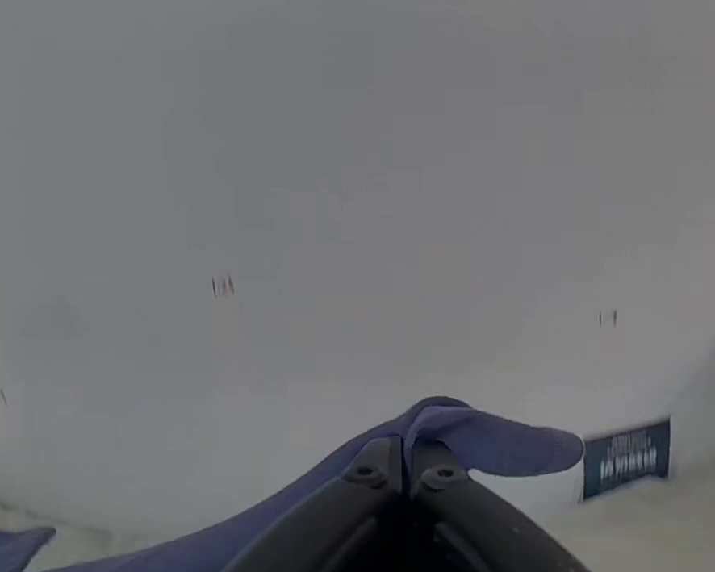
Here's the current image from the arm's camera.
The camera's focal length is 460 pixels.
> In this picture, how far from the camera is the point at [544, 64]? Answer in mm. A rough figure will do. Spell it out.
Six hundred five millimetres.
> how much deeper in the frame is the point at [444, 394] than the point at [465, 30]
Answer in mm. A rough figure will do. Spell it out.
One hundred eight millimetres.
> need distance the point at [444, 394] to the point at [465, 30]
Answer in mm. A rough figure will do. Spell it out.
Five hundred seventy-one millimetres.
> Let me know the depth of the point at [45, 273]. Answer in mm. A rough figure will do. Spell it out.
Seven hundred fifteen millimetres.
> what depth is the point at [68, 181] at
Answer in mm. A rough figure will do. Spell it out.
Six hundred eighty-one millimetres.
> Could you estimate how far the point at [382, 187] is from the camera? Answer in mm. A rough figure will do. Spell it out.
Six hundred fifty-seven millimetres.
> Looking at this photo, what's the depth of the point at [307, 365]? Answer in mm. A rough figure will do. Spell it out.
Seven hundred fifteen millimetres.
